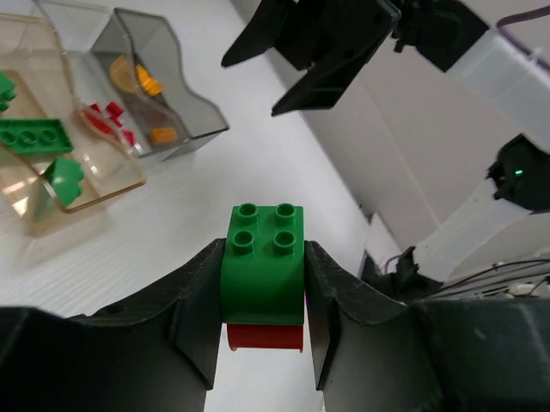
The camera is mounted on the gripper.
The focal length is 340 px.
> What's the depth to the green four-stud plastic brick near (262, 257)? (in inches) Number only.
5.1
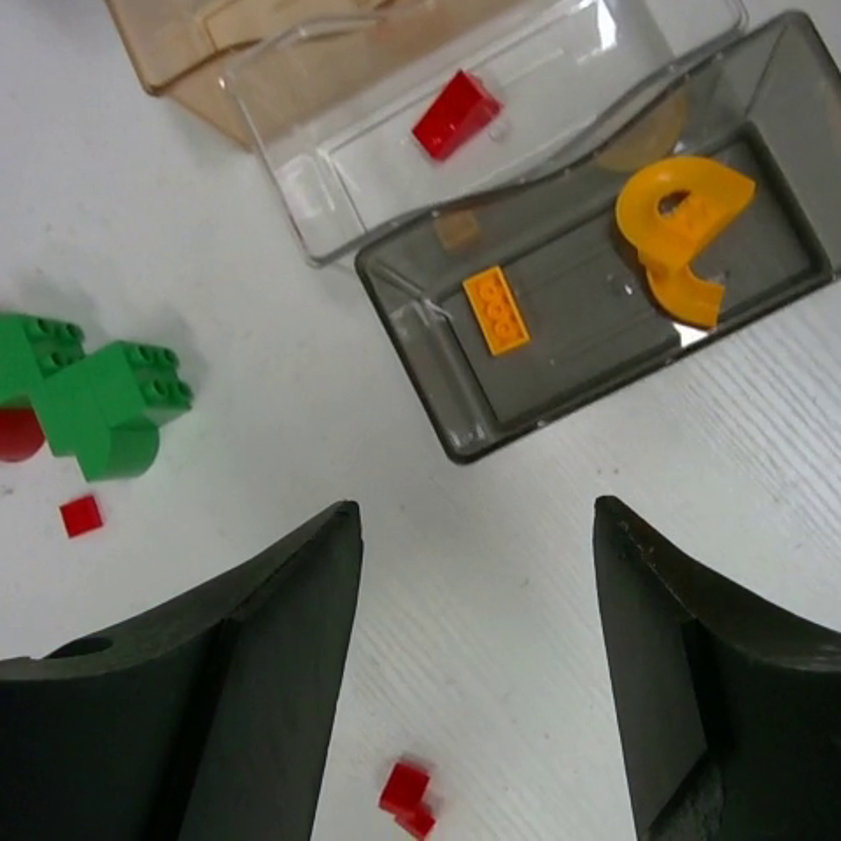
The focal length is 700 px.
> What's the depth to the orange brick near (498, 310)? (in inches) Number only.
10.9
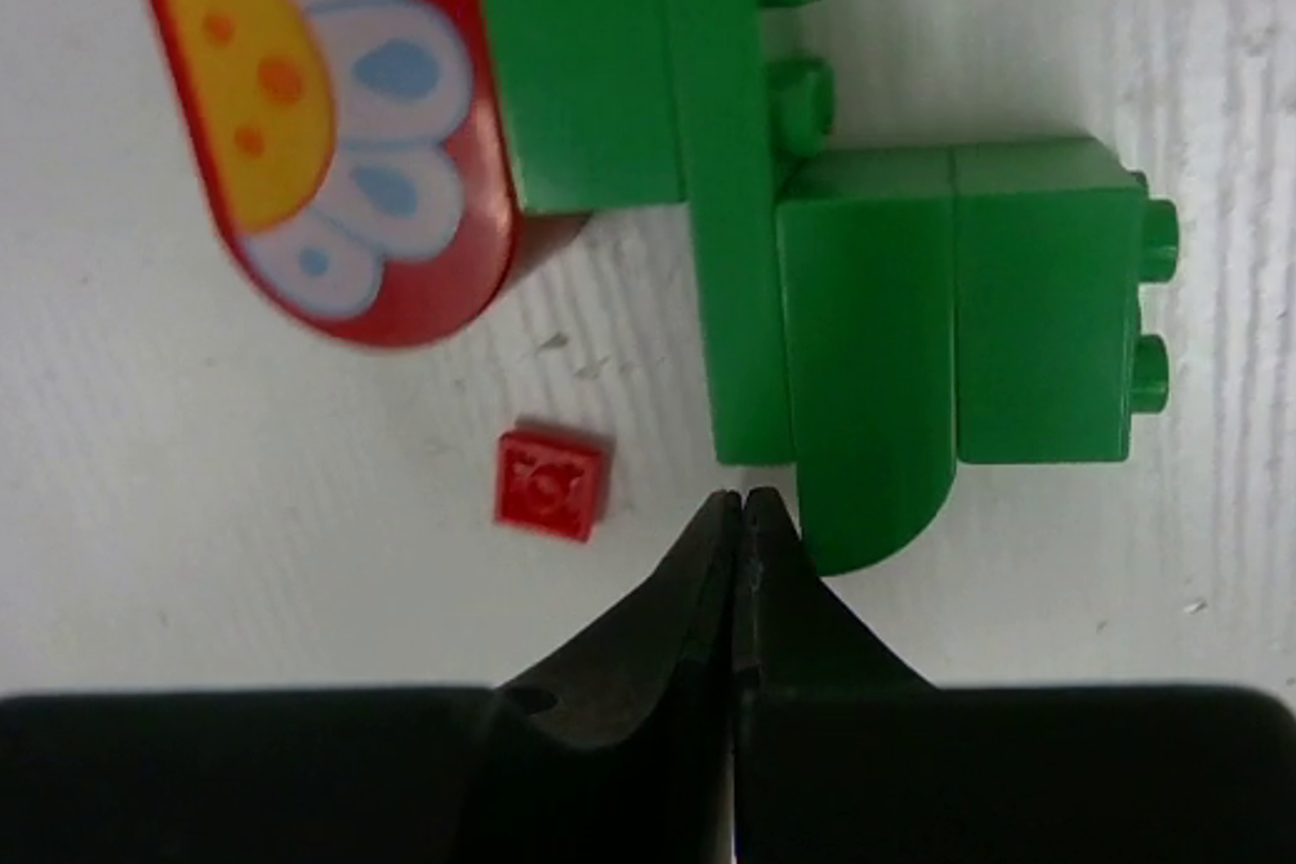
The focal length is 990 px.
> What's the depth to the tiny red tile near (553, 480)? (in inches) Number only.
6.2
